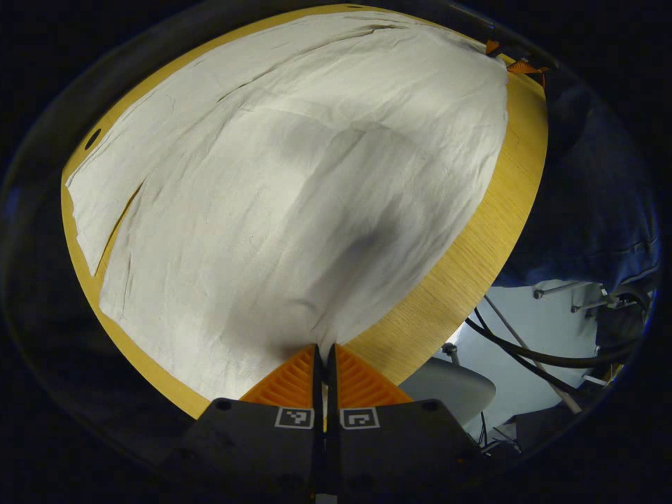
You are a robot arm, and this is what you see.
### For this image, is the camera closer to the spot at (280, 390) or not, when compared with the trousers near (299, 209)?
yes

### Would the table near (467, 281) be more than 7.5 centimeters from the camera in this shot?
yes

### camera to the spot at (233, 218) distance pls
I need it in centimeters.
13.8

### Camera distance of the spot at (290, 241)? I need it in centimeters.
13.6

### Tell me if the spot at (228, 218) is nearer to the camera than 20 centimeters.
yes

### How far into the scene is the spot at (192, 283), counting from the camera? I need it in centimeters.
14.1

